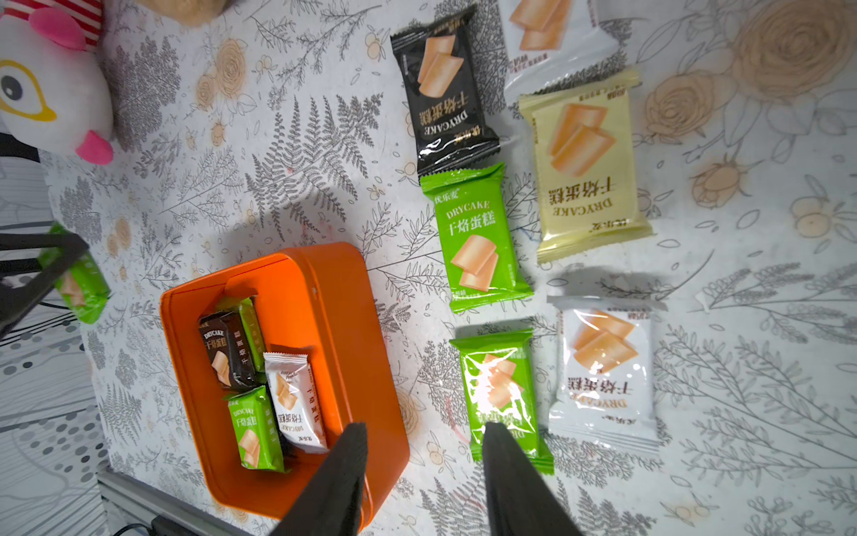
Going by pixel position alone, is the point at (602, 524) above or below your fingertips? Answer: Below
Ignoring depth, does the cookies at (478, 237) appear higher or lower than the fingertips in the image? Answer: Higher
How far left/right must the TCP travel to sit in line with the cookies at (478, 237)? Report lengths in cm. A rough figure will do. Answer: Right: 3 cm
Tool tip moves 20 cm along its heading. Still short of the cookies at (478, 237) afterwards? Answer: No
